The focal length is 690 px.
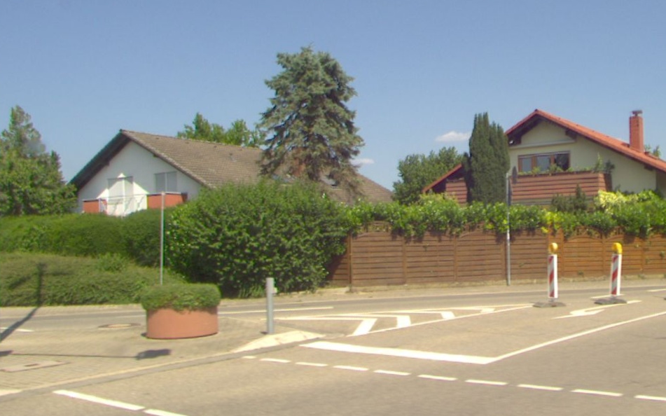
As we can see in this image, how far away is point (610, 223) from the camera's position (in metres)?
23.9

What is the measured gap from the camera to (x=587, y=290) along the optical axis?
845 inches

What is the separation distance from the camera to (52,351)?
1132cm

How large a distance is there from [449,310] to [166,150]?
22.8m

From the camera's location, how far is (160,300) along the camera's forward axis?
12.4 metres

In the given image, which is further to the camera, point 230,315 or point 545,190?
point 545,190

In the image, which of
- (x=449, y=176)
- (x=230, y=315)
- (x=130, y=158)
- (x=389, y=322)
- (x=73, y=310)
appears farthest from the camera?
(x=130, y=158)

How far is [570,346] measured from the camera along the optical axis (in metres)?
10.4

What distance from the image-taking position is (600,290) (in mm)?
21348

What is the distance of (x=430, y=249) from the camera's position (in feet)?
73.6

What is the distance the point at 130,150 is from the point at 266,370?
30247mm

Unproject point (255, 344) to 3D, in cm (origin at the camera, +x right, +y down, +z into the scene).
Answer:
(-118, 206, 1110)

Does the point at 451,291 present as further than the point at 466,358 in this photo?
Yes

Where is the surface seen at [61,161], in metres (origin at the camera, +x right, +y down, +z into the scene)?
(-22.31, -3.62, 63.66)

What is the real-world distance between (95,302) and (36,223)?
453 inches

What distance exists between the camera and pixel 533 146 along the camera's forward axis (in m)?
32.9

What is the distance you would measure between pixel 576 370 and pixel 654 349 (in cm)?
231

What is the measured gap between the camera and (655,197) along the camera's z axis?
2818 centimetres

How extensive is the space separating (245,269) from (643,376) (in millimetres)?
14631

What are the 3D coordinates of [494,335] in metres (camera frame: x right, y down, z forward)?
(2.86, 2.18, 11.89)

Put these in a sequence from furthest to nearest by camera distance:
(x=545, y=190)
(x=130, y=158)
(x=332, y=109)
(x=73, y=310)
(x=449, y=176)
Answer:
1. (x=130, y=158)
2. (x=449, y=176)
3. (x=545, y=190)
4. (x=332, y=109)
5. (x=73, y=310)

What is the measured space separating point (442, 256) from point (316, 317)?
8326mm

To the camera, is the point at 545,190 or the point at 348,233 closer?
the point at 348,233
